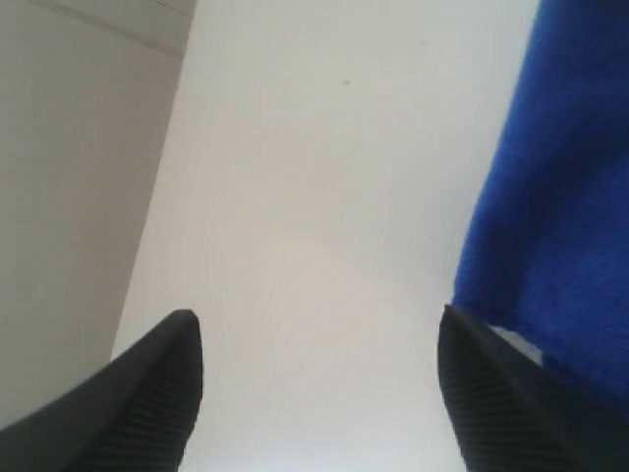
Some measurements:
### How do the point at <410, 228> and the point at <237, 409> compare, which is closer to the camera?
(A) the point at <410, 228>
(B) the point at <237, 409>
(A) the point at <410, 228>

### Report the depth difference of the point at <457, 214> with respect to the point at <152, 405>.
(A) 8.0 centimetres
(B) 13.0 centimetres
(A) 8.0 centimetres

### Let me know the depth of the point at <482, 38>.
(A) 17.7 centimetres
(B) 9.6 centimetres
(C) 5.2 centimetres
(A) 17.7 centimetres

